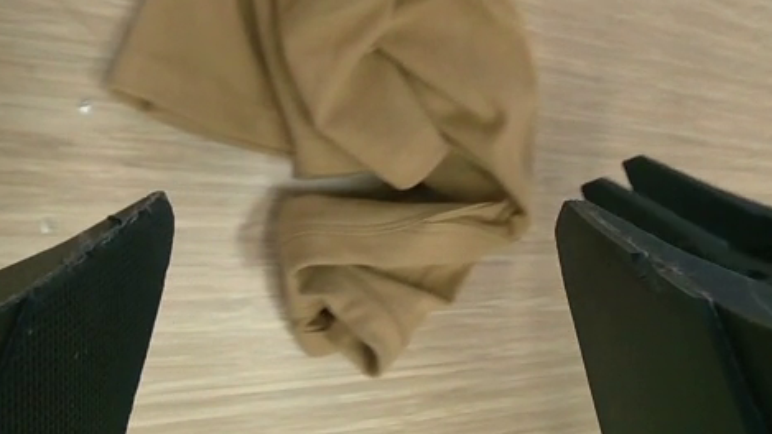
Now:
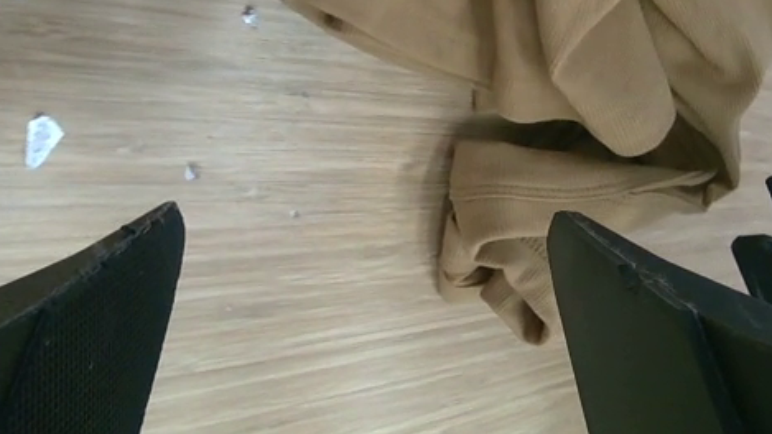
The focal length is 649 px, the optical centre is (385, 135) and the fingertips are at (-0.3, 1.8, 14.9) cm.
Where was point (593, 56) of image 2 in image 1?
[355, 110]
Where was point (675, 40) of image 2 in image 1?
[437, 97]
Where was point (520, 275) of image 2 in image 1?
[346, 304]
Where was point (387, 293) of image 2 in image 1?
[246, 346]
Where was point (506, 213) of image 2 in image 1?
[311, 246]
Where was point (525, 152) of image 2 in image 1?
[333, 199]
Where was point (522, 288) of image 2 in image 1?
[348, 317]
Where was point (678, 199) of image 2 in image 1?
[477, 229]
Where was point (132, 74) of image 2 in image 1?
out of view
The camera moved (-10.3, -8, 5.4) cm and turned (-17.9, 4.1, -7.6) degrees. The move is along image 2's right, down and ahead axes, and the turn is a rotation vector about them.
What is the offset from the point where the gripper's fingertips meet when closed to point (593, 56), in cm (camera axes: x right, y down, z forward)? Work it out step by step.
Same point in image 1: (355, 110)
Lens distortion: small
With the camera's turn undone = (355, 110) rotated by (17.9, -4.1, 7.6) degrees = (322, -110)
Disparity in x = 322 − 593 = -271 px
Pixels from centre = 322 − 385 = -63 px
Depth = (focal length × move right − pixels from centre × move ahead) ÷ disparity = (649 × (-10.3) − (-63) × 5.4) ÷ (-271) = (-6684.7 − (-340.2)) ÷ (-271) = -6344.5 ÷ (-271) = 23.4 cm
Right of the camera = (x − centre x) × depth ÷ focal length = (593 − 385) × 23.4 ÷ 649 = 7.5 cm
Down from the camera = (y − centre y) × depth ÷ focal length = (56 − 135) × 23.4 ÷ 649 = -2.8 cm
From the fingertips = (right, down, depth) − fingertips = (7.5, -2.8, 23.4) − (-0.3, 1.8, 14.9) = (7.8, -4.6, 8.5) cm
If I closed now, would that point be between the fingertips? no
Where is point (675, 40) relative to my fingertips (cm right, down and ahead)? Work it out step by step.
Same point in image 1: (437, 97)
Lens distortion: small
With the camera's turn undone = (437, 97) rotated by (17.9, -4.1, 7.6) degrees = (411, -112)
Disparity in x = 411 − 675 = -264 px
Pixels from centre = 411 − 385 = 26 px
Depth = (focal length × move right − pixels from centre × move ahead) ÷ disparity = (649 × (-10.3) − 26 × 5.4) ÷ (-264) = (-6684.7 − 140.4) ÷ (-264) = -6825.1 ÷ (-264) = 25.9 cm
Right of the camera ≈ 11.7 cm
Down from the camera ≈ -3.8 cm
From the fingertips = (right, down, depth) − fingertips = (11.7, -3.8, 25.9) − (-0.3, 1.8, 14.9) = (12.0, -5.6, 11.0) cm
If I closed now, would that point be between the fingertips? no
